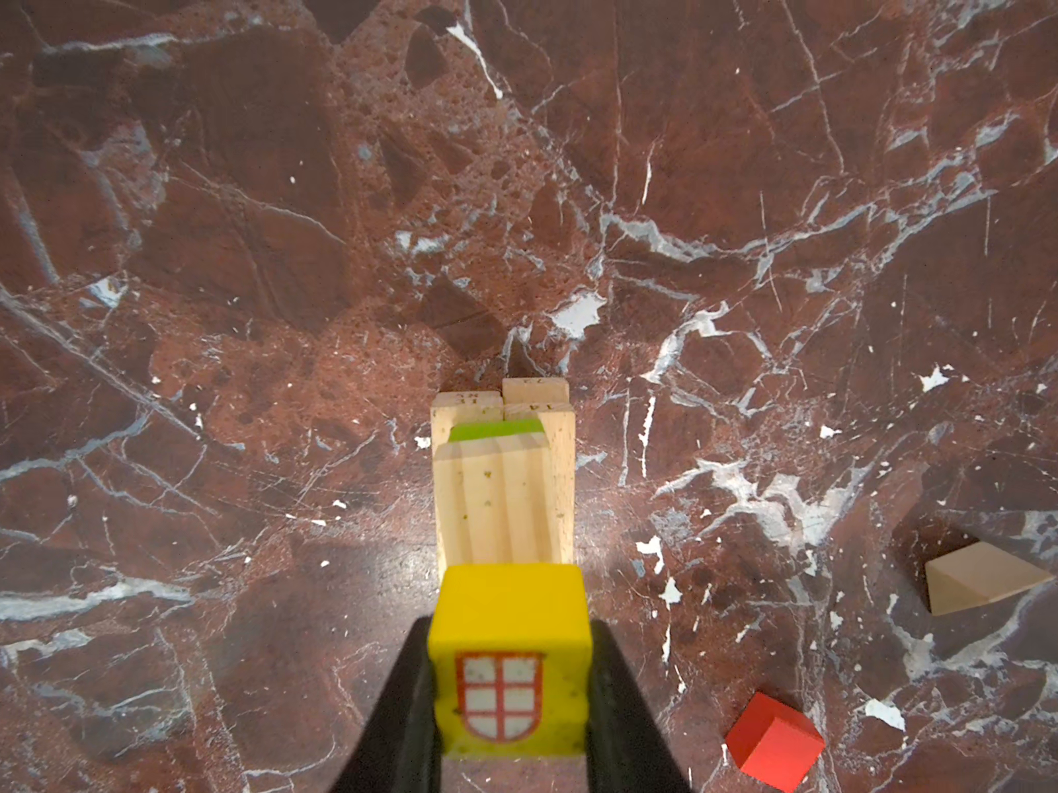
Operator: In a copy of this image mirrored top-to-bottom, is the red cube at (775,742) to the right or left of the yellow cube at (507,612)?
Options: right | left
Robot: right
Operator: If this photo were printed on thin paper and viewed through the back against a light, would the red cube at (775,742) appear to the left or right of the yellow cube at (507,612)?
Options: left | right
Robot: left
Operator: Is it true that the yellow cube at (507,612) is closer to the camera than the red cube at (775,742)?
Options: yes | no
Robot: yes
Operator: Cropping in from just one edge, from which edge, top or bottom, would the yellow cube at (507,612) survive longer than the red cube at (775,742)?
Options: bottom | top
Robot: bottom
